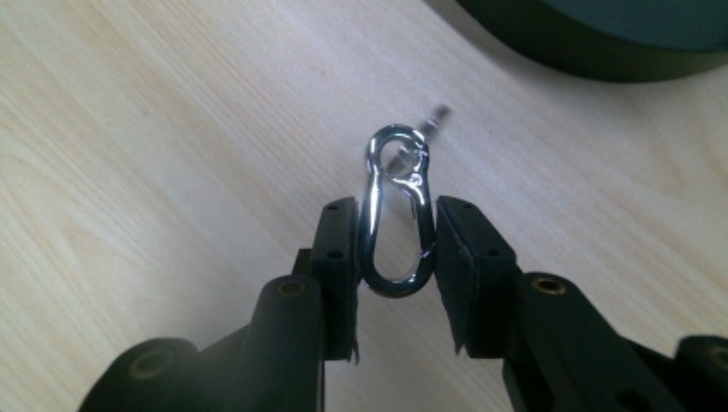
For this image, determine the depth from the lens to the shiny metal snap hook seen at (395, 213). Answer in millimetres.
The camera is 119 millimetres from the shiny metal snap hook seen at (395, 213).
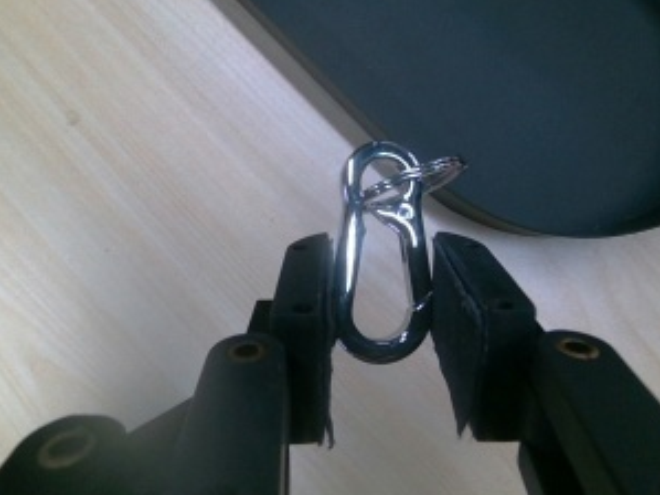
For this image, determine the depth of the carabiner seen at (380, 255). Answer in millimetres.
The camera is 188 millimetres from the carabiner seen at (380, 255).
